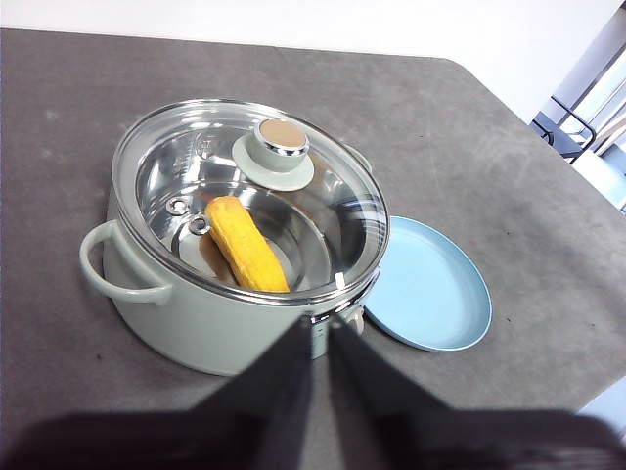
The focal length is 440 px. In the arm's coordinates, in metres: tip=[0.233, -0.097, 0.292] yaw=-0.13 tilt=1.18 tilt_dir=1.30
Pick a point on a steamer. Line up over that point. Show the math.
Steamer: at (185, 332)
Where the gripper would land: below the image
Gap right in the image: about -0.044 m
Gap up in the image: about 0.117 m
Image right, in the arm's axes = (cos(yaw), sin(yaw)) = (cos(-0.13), sin(-0.13)) = (0.992, -0.130)
Image up, in the arm's axes = (-sin(yaw), cos(yaw)) = (0.130, 0.992)
Move = gap right * image right + gap up * image up = -0.044 * (0.992, -0.130) + 0.117 * (0.130, 0.992) = (-0.028, 0.122) m
Goal = tip + move = (0.233, -0.097) + (-0.028, 0.122) = (0.205, 0.025) m
Distance to move = sqrt((-0.028)^2 + 0.122^2) = 0.125 m
Lined up already (within 0.02 m)? 0.125 >= 0.02, so no
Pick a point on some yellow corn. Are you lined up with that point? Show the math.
Yellow corn: at (245, 244)
Where the gripper would land: below the image
Gap right in the image: about -0.012 m
Gap up in the image: about 0.206 m
Image right, in the arm's axes = (cos(yaw), sin(yaw)) = (cos(-0.13), sin(-0.13)) = (0.992, -0.130)
Image up, in the arm's axes = (-sin(yaw), cos(yaw)) = (0.130, 0.992)
Move = gap right * image right + gap up * image up = -0.012 * (0.992, -0.130) + 0.206 * (0.130, 0.992) = (0.015, 0.206) m
Goal = tip + move = (0.233, -0.097) + (0.015, 0.206) = (0.248, 0.109) m
Distance to move = sqrt(0.015^2 + 0.206^2) = 0.207 m
Lined up (within 0.02 m)? 0.207 >= 0.02, so no
